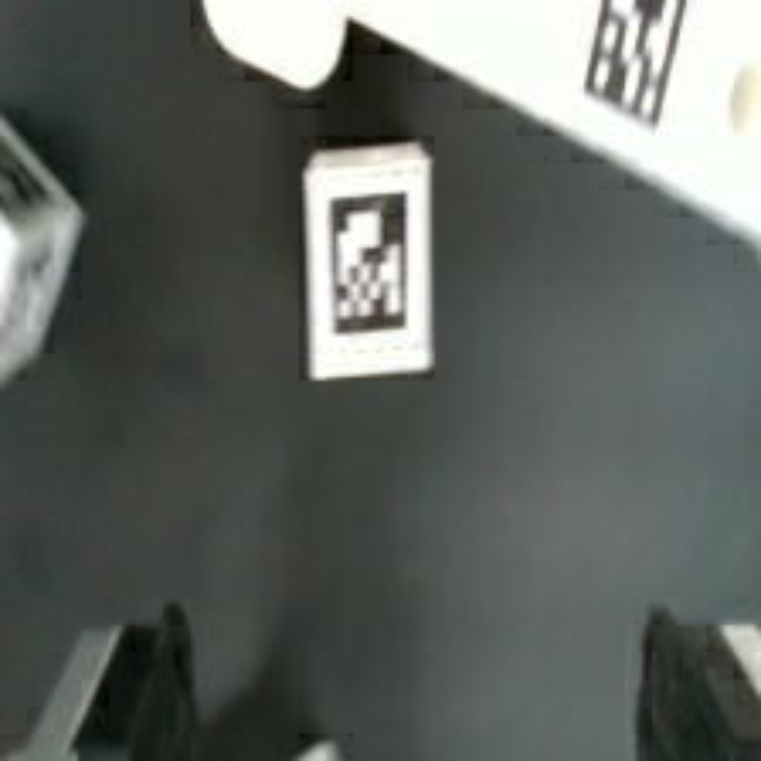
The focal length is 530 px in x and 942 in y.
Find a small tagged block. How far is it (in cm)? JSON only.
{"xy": [368, 208], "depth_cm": 13.3}
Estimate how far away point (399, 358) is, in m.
0.140
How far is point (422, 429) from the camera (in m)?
0.175
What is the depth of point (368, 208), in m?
0.133
